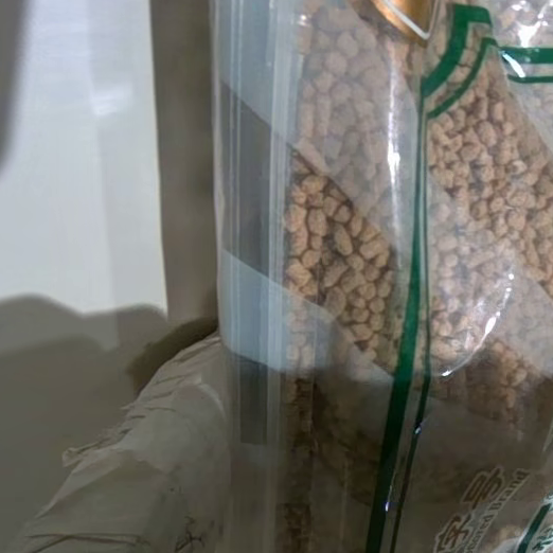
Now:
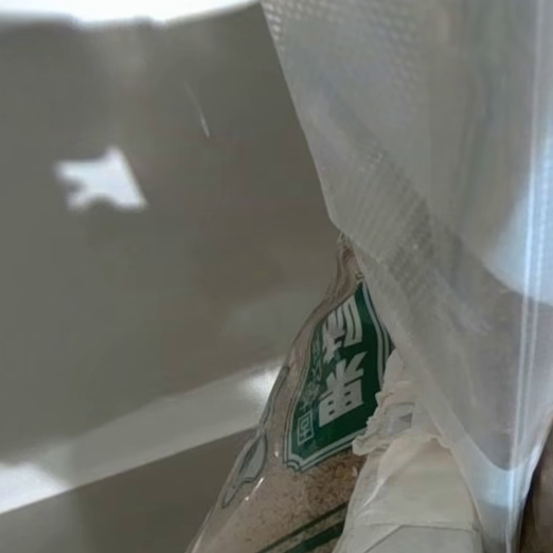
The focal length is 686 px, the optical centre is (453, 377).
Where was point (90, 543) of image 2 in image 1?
out of view
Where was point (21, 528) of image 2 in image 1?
out of view
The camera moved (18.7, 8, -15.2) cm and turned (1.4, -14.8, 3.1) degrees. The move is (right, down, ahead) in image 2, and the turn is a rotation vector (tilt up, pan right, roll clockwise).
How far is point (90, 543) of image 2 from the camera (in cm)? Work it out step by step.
In image 1: out of view, so can't triangulate
Depth by eye ≈ 31.3 cm
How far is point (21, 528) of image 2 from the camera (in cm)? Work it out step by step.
In image 1: out of view, so can't triangulate
Depth by eye ≈ 32.5 cm
